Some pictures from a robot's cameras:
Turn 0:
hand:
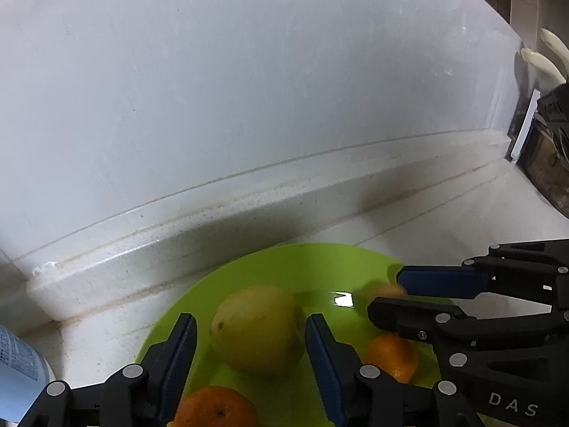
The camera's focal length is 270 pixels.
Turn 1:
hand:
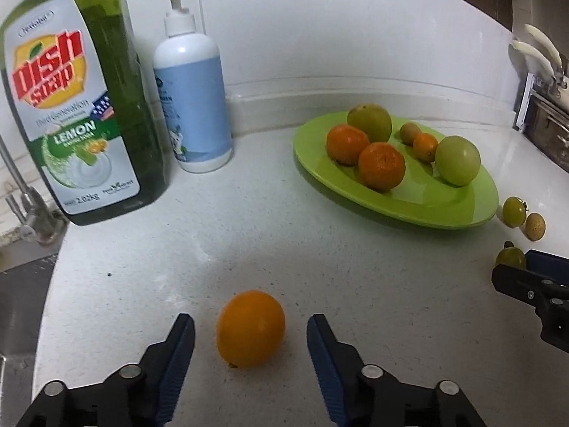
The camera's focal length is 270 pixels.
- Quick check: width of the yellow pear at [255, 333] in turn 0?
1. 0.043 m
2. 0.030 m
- 1
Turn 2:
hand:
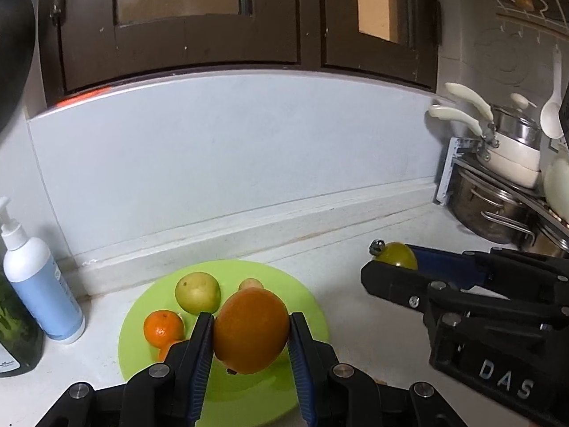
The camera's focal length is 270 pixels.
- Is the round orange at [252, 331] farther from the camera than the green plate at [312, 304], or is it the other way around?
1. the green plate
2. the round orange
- 1
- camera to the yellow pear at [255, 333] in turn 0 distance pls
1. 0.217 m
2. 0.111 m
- 2
